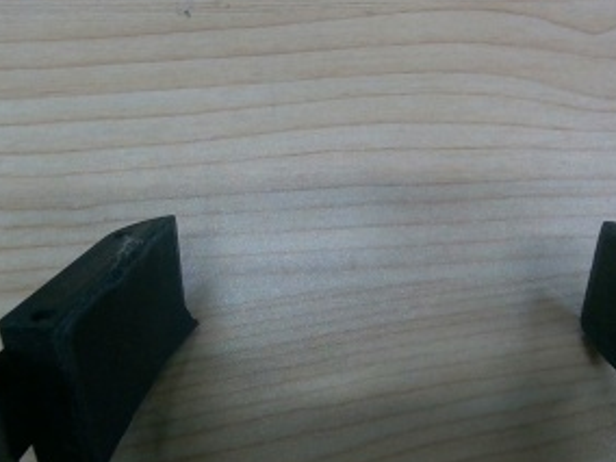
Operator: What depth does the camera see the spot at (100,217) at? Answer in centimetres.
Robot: 11.1 cm.
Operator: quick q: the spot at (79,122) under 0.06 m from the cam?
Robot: No.
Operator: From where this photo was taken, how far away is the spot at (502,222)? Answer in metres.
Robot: 0.105 m.
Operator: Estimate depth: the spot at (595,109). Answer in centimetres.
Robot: 11.8 cm.
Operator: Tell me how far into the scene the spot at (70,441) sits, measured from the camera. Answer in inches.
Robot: 2.6 in.
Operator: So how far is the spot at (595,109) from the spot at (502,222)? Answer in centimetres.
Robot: 4.5 cm.
